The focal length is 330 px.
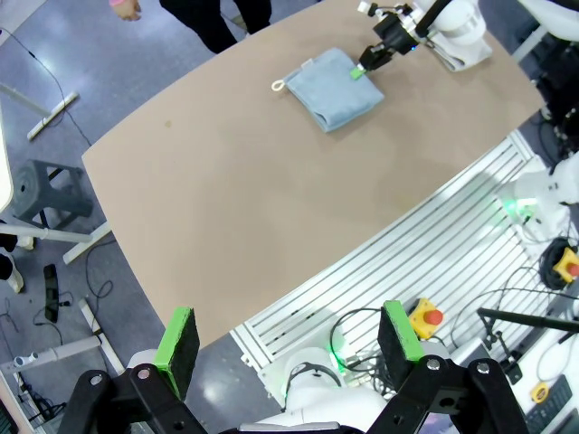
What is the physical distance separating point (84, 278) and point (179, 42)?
5.048 ft

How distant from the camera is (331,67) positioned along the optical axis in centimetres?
72.4

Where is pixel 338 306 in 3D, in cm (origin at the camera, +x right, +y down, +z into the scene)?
(12.8, 21.0, 81.4)

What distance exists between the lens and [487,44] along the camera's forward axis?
0.705m

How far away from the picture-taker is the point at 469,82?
2.381 feet

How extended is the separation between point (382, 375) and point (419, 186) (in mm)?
474

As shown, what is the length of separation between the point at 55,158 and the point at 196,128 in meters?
1.644

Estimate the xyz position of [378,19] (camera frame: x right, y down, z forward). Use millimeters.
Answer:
(248, -560, 759)

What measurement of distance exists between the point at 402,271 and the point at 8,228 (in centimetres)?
145.5

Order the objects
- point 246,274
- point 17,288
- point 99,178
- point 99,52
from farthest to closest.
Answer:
1. point 99,52
2. point 17,288
3. point 99,178
4. point 246,274

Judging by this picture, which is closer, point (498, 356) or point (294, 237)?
point (294, 237)

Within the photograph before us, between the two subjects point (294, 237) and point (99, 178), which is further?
point (99, 178)

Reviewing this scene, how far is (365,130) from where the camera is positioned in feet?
2.372

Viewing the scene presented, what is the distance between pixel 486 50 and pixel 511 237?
1.770 feet

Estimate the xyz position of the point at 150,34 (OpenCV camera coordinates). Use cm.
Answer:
(-91.2, -125.0, 179.5)

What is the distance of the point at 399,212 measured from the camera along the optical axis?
697 millimetres

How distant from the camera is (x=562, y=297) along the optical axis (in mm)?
763

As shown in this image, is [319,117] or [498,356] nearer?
[319,117]

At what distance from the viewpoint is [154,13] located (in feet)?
5.973

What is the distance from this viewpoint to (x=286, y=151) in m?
0.728

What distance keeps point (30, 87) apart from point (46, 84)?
214mm

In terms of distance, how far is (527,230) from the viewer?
0.767 metres

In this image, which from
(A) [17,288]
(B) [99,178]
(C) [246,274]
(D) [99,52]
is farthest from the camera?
(D) [99,52]
